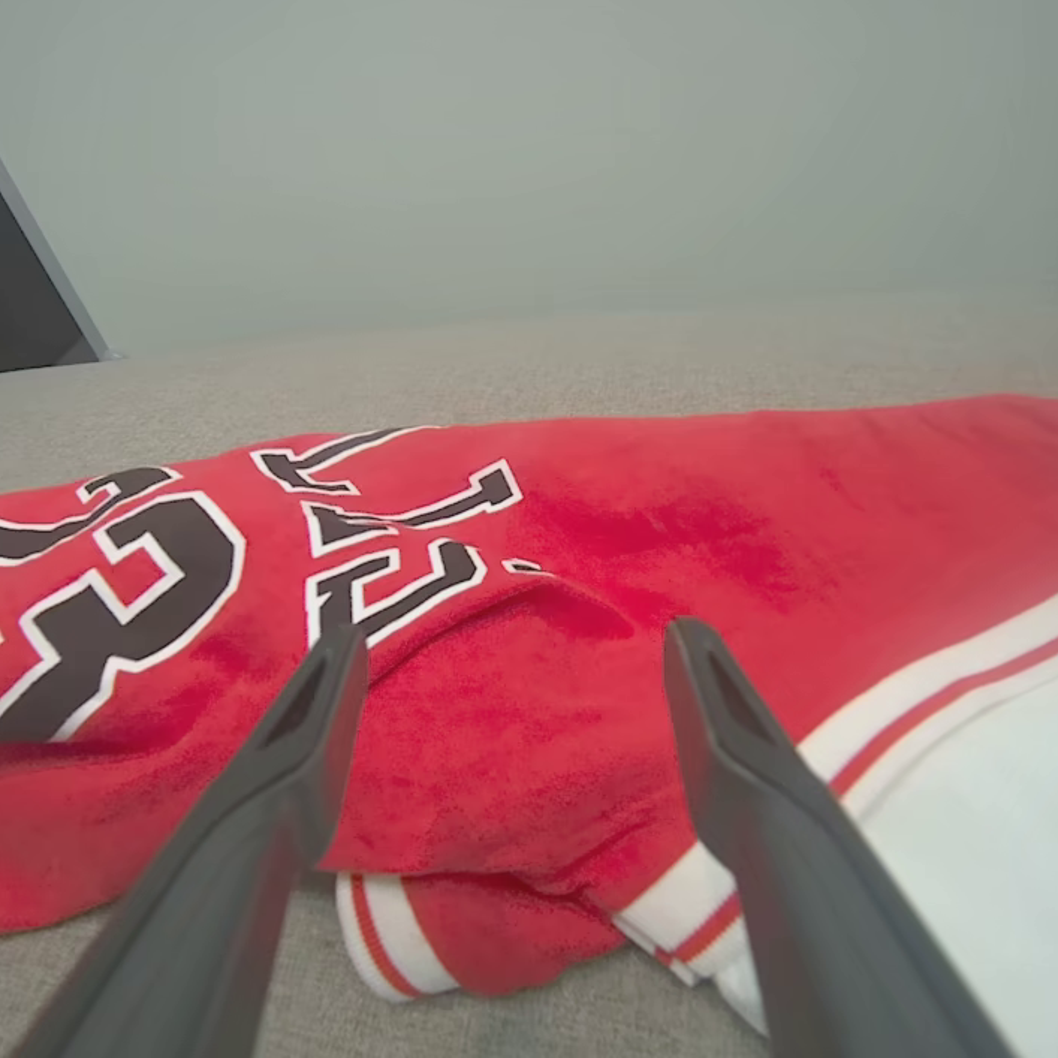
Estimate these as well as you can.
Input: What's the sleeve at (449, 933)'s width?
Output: 2.2 centimetres
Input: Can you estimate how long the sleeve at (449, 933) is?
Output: 5.2 centimetres
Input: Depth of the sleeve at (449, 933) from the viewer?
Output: 13.4 centimetres
